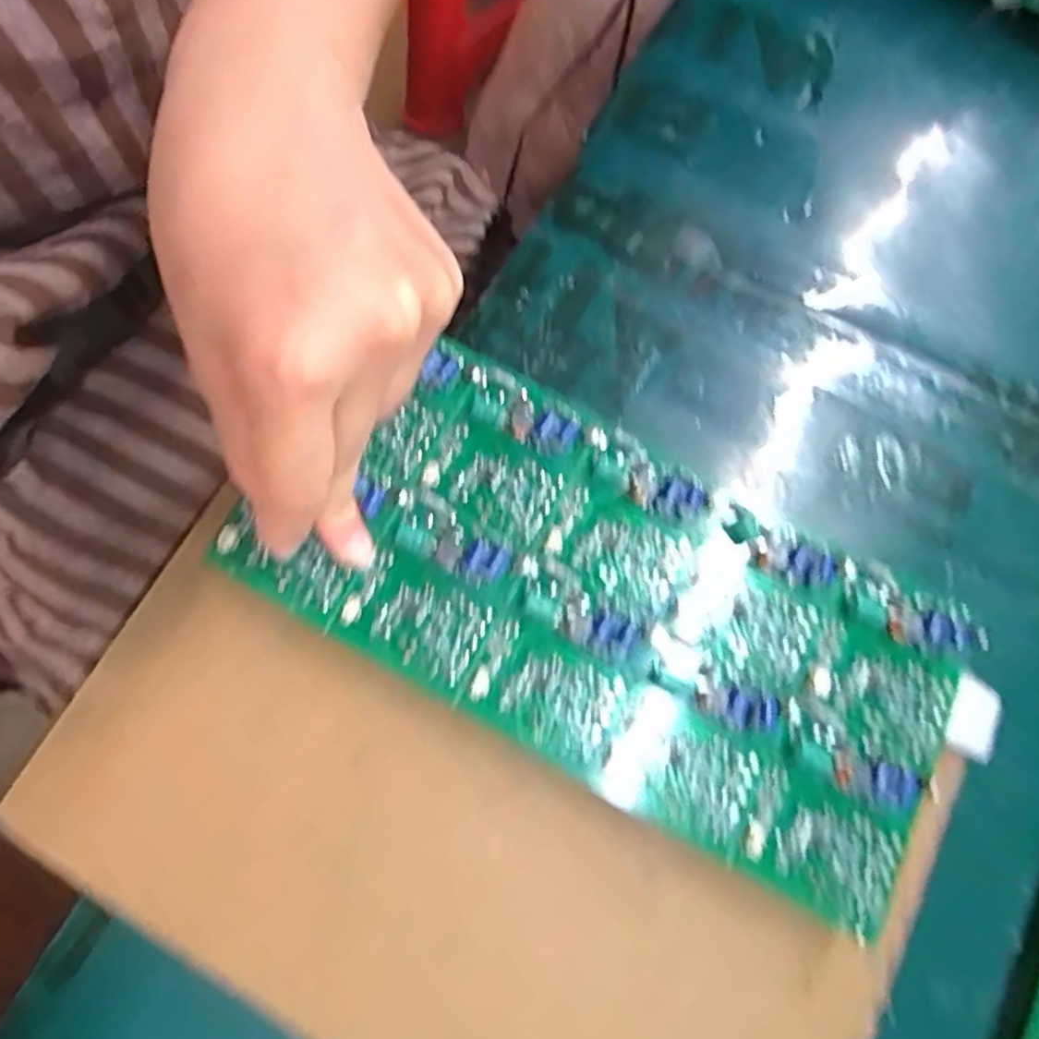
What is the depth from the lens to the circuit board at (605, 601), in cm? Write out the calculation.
Edges: (235, 511), (897, 867)
Real size parallel to the image plane ≈ 24.0 cm
Apparent size = √((897 − 235)² + (867 − 511)²) = 752 px
Focal length ≈ 700 px
Depth = focal length × real size ÷ apparent size = 700 × 24.0 ÷ 752 = 22.3 cm
